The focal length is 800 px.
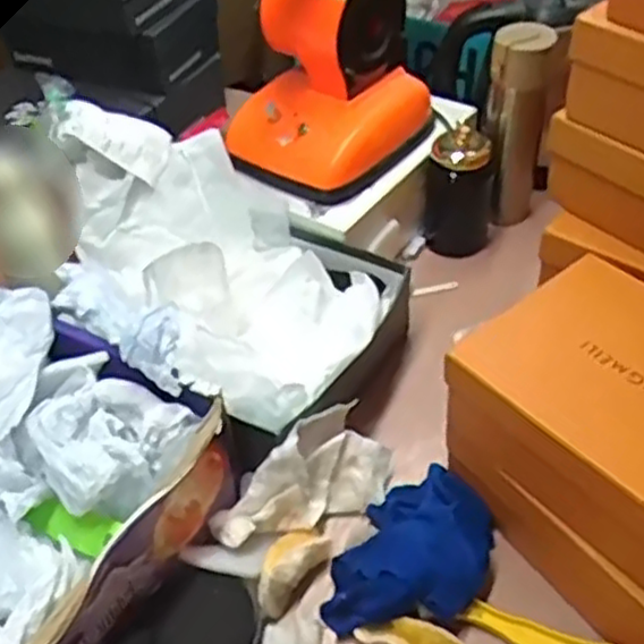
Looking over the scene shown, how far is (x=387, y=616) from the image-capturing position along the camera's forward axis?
65.0cm

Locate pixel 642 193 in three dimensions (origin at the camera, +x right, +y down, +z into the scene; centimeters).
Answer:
(25.7, -10.3, 66.0)

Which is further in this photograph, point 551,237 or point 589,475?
point 551,237

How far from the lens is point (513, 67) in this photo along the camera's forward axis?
2.757ft

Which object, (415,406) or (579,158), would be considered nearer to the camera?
(579,158)

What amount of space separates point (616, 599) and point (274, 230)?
49.7 cm

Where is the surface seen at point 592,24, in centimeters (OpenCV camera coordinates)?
(20.3, -22.3, 61.9)

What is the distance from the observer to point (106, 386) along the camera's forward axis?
675 mm

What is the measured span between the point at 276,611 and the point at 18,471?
239mm

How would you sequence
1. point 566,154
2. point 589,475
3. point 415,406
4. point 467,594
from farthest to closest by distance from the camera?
point 415,406 → point 566,154 → point 467,594 → point 589,475

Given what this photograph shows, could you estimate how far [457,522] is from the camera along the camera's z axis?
2.250 ft

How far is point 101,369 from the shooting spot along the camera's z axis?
687mm

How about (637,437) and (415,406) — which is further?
(415,406)

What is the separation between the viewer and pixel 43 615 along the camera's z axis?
1.777 ft

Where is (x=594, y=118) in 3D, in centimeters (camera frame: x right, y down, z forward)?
(21.8, -16.3, 65.8)

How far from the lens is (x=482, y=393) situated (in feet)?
2.024

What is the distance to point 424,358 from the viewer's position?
2.854 feet

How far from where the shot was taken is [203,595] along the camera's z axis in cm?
64.9

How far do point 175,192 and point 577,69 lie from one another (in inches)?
17.07

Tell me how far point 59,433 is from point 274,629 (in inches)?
9.31

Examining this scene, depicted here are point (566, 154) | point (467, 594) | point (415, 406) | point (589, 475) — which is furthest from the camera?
point (415, 406)

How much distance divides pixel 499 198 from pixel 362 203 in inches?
8.29

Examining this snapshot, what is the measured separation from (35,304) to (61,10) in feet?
1.725
